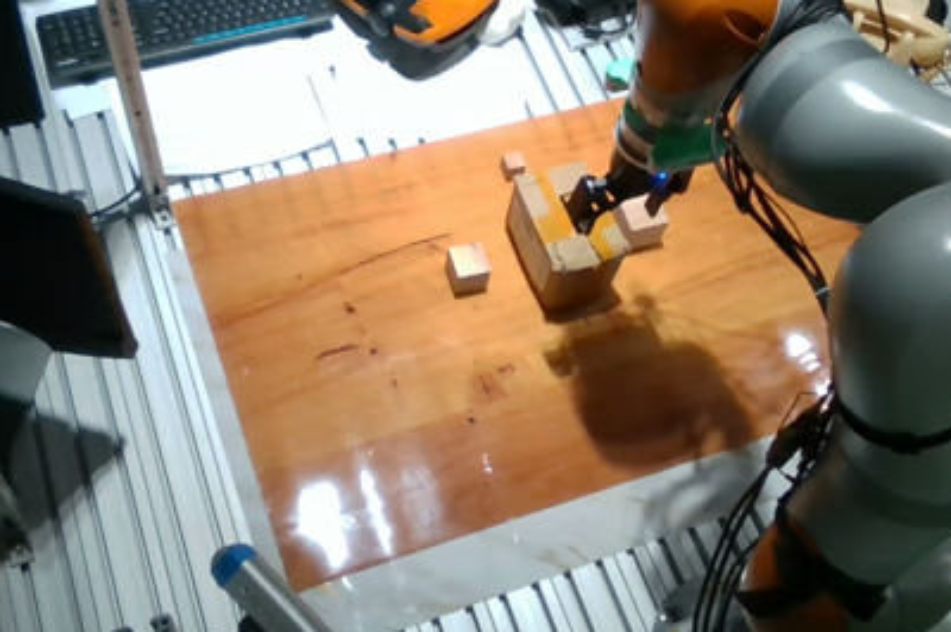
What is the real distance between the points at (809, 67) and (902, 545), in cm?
39.2
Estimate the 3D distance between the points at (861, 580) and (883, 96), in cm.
39.6
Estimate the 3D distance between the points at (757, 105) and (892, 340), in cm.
25.5
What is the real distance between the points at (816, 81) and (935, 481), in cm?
32.1
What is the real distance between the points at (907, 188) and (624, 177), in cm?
43.4
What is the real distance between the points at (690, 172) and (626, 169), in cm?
10.5
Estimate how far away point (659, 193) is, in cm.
128.2
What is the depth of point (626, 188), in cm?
125.6
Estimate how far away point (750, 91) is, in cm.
89.0
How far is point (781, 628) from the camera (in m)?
0.96
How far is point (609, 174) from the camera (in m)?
1.25
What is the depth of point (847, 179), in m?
0.83
